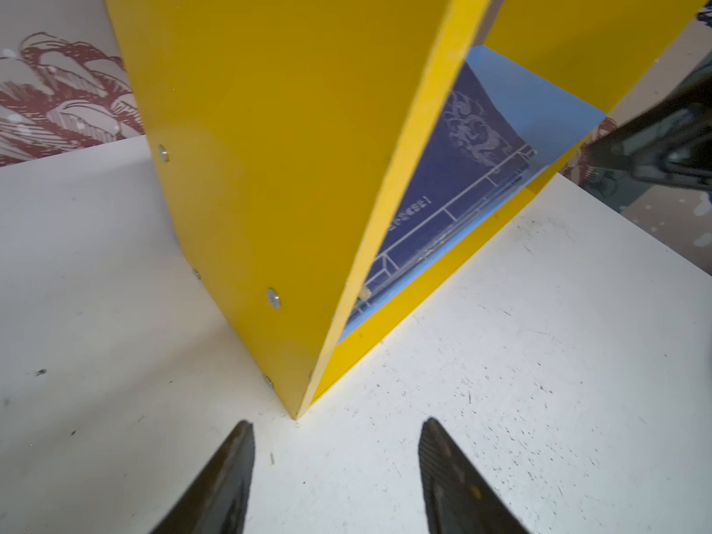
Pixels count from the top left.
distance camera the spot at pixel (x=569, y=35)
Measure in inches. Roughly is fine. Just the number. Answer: 16
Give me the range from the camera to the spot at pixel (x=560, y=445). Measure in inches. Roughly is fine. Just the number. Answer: 12
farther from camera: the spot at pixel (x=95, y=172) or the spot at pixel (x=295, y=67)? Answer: spot at pixel (x=95, y=172)
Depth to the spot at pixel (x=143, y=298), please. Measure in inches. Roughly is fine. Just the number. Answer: 11
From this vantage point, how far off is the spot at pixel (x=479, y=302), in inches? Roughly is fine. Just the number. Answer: 15
